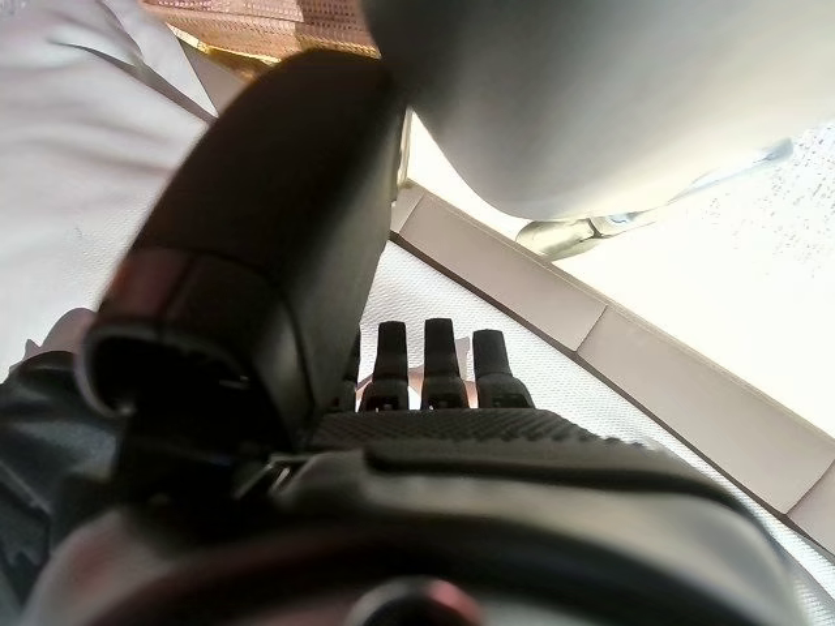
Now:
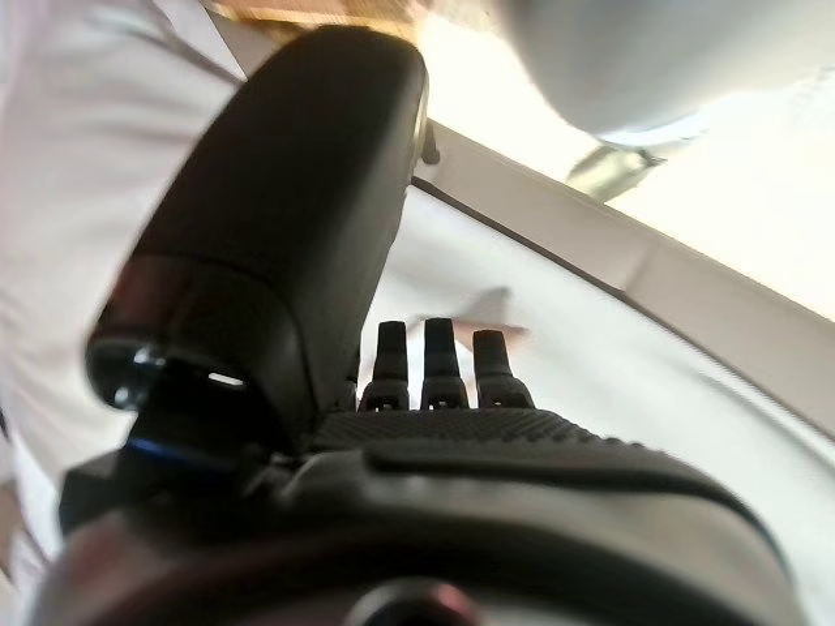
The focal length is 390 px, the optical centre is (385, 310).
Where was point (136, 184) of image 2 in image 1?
[86, 209]
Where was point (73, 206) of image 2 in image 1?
[9, 226]
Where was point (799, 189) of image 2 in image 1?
[715, 265]
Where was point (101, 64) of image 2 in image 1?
[59, 81]
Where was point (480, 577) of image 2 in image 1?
on the gripper
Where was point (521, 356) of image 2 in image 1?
hidden
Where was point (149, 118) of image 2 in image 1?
[108, 141]
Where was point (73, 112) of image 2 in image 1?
[21, 127]
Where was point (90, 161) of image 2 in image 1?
[35, 179]
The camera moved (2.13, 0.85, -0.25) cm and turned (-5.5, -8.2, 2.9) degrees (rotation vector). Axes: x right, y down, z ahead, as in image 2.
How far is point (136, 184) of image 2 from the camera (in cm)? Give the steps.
Match in image 1: (86, 209)
Lens distortion: small
Without the rotation = (86, 209) rotated by (5.5, 8.2, -2.9) degrees = (155, 192)
Disparity in x = 155 - 136 = 19 px
Pixels from centre = 155 - 385 = -230 px
Depth = (focal length * move right - pixels from centre * move ahead) / disparity = (390 * 2.13 - (-230) * (-0.25)) / 19 = (830.7 - 57.5) / 19 = 773.2 / 19 = 40.7 cm
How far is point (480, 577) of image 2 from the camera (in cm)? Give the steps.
Match in image 1: it moves with the camera, so can't triangulate
Estimated depth ~ 4.4 cm
